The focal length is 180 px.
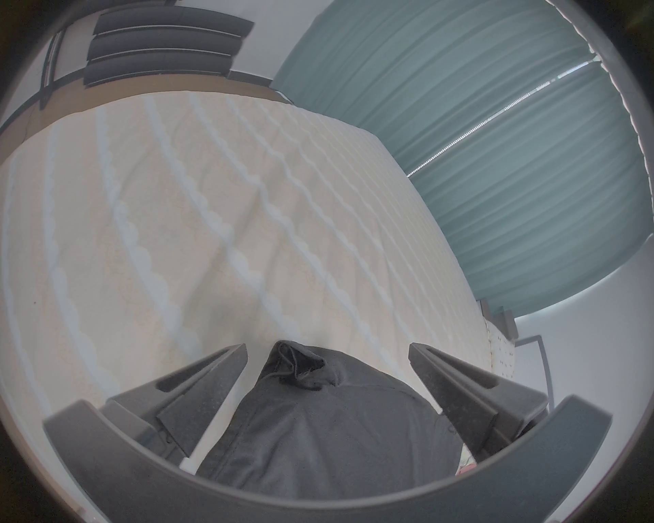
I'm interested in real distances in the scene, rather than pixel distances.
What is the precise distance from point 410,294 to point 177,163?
438 millimetres

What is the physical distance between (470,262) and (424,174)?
2.709 ft

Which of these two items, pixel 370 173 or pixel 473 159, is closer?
pixel 370 173

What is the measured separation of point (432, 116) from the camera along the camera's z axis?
896mm

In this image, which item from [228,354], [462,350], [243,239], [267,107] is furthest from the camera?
[462,350]

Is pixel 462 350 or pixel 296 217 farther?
pixel 462 350

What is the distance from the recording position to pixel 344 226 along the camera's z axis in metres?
0.29

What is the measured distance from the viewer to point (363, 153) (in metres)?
0.56

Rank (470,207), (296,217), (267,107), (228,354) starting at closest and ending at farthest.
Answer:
1. (228,354)
2. (296,217)
3. (267,107)
4. (470,207)

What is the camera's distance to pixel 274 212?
0.680 ft

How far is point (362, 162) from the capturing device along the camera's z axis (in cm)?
50.7

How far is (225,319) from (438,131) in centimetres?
151.7

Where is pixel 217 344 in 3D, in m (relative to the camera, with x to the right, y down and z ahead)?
(-0.086, 0.065, 0.118)

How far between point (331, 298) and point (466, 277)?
1665 mm

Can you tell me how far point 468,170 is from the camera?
3.103 feet

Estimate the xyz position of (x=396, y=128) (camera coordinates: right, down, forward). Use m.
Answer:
(0.518, -0.992, 1.071)

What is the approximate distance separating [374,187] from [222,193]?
15.97 inches

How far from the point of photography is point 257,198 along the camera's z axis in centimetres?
19.9

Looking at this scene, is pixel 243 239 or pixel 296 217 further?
pixel 296 217

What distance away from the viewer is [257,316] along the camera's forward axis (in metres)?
0.15

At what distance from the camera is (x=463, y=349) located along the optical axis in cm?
48.5

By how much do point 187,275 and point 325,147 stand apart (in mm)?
404

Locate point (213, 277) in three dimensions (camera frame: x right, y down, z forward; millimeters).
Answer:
(-97, 14, 136)
